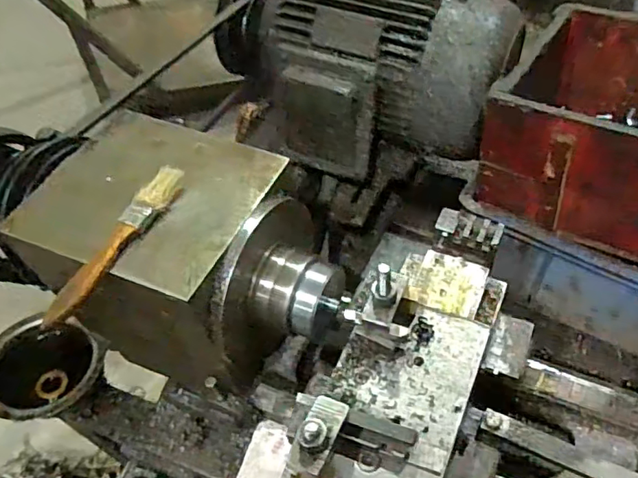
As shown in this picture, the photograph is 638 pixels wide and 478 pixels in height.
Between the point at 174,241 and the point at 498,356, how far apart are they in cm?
31.3

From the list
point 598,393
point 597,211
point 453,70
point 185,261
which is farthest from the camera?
point 453,70

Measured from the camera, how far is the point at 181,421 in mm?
656

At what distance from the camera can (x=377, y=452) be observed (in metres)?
0.404

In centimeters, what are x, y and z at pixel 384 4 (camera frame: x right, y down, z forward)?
(7.8, -26.6, 64.4)

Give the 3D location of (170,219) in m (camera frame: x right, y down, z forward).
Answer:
(-0.113, -0.014, 0.445)

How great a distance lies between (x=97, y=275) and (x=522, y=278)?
0.485 m

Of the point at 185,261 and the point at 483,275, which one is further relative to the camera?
the point at 483,275

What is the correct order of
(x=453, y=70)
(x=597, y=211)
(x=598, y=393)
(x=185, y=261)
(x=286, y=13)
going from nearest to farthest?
(x=185, y=261), (x=598, y=393), (x=597, y=211), (x=453, y=70), (x=286, y=13)

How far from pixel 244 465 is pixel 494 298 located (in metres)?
0.331

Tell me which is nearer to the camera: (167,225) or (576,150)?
(167,225)

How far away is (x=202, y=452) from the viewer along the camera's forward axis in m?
0.638

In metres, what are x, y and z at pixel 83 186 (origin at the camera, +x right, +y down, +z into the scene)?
(-0.194, -0.042, 0.490)

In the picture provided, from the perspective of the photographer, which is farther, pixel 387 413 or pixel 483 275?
pixel 483 275

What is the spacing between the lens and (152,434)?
2.140ft

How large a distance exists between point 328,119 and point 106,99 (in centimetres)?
148.2

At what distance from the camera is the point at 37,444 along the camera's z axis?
1.391 metres

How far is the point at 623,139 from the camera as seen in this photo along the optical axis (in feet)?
1.623

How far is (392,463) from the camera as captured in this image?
0.398 m

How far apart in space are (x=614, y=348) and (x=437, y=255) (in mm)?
296

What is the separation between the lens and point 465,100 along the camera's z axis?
0.617m

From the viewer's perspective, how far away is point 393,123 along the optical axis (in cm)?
66.9

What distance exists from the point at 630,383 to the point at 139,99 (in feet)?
5.848
